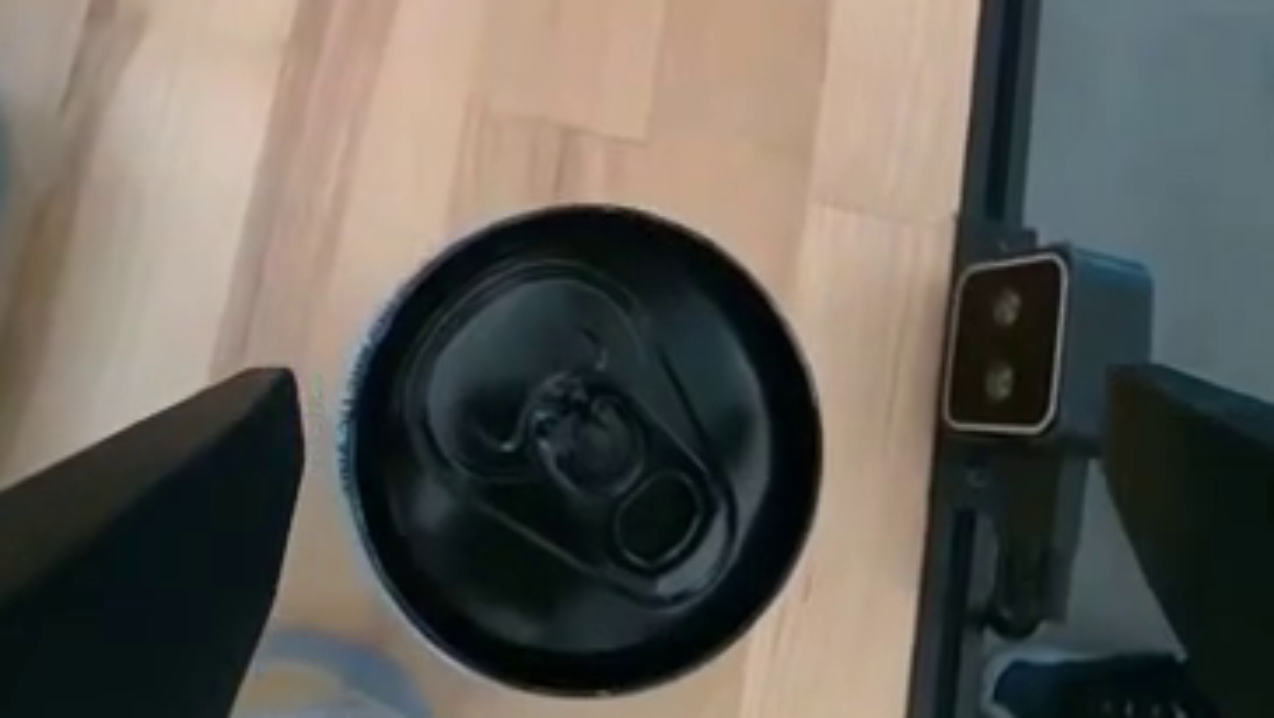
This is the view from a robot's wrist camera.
Query: Does the width of the black-topped can exceed 20 mm?
Result: yes
Query: What's the camera's distance to the black-topped can (mm)?
Result: 129
